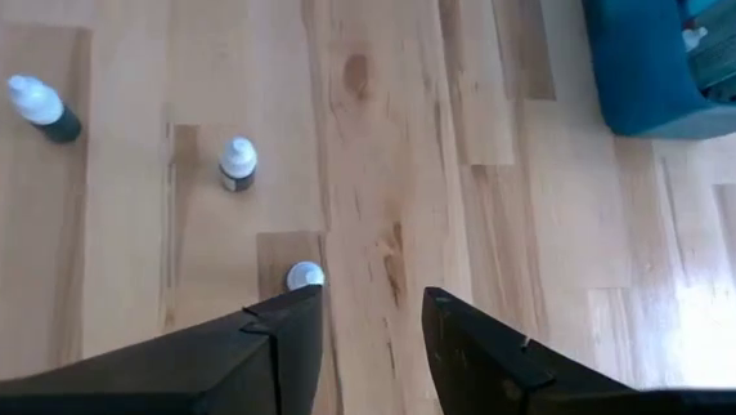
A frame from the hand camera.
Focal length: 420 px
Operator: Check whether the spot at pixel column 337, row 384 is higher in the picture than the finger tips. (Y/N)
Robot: N
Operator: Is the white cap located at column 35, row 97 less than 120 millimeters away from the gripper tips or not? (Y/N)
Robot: N
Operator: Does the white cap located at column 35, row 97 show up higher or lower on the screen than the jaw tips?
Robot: higher
